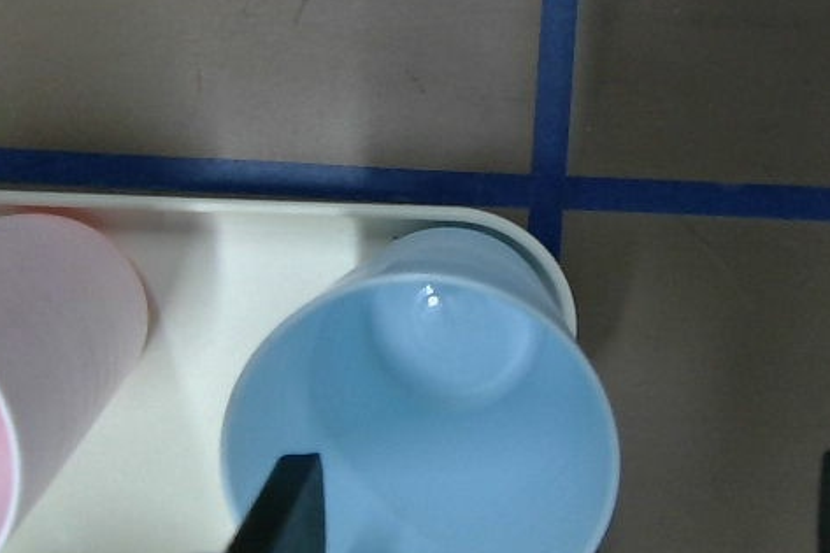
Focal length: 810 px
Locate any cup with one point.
<425, 453>

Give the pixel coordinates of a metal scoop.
There isn't a metal scoop in this view.

